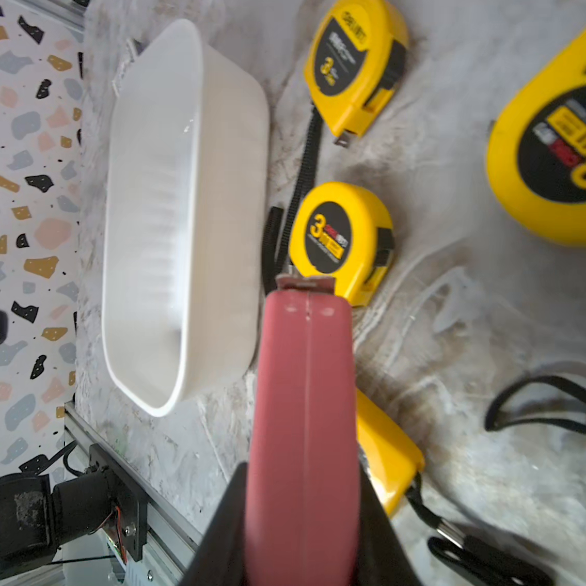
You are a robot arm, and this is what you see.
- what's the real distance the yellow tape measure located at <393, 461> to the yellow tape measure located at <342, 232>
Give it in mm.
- 100 mm
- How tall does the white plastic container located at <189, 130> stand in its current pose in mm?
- 67 mm
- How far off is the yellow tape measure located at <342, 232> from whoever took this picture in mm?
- 172 mm
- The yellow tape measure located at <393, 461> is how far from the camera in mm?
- 153 mm
